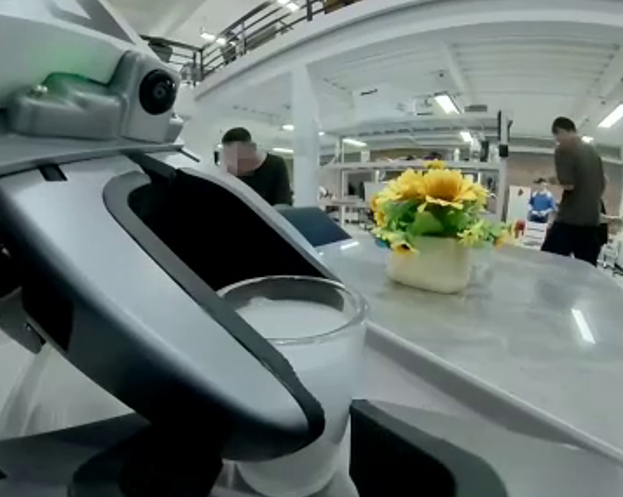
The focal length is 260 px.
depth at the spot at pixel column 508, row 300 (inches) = 12.6
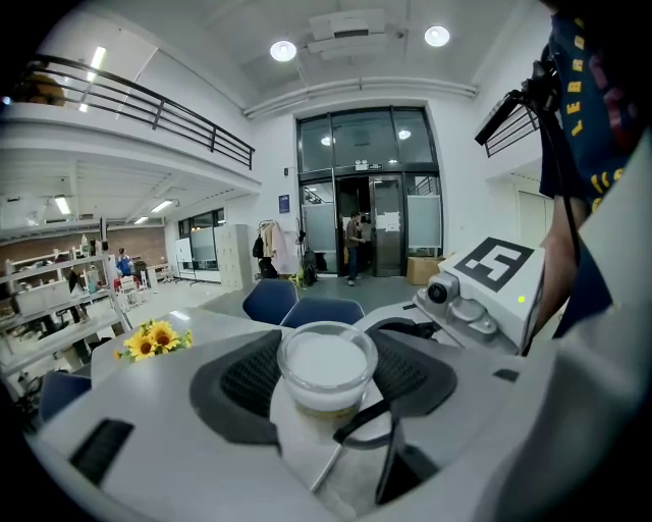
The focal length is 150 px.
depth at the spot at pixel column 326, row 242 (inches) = 150.7
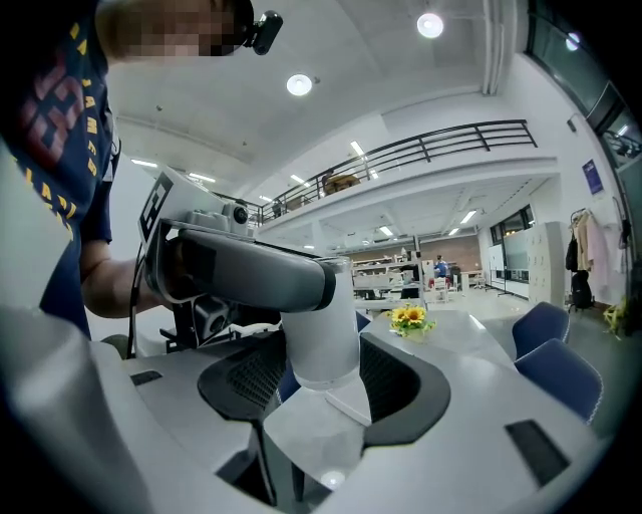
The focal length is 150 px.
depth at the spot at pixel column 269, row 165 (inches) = 190.3
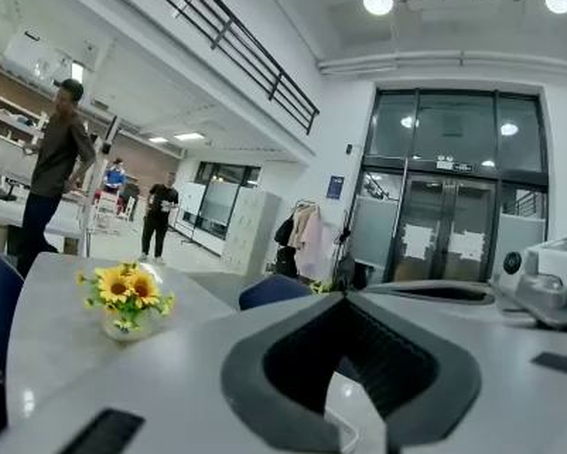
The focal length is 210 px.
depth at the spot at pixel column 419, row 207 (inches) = 126.4
